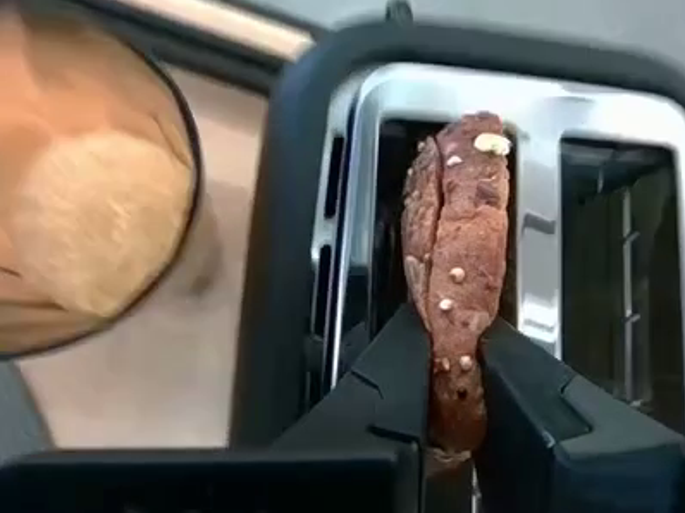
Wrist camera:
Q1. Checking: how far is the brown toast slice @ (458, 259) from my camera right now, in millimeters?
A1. About 100 millimeters.

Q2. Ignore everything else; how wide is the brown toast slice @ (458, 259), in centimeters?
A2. About 1.6 centimeters.

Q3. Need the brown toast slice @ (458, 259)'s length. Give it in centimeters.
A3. About 6.7 centimeters.

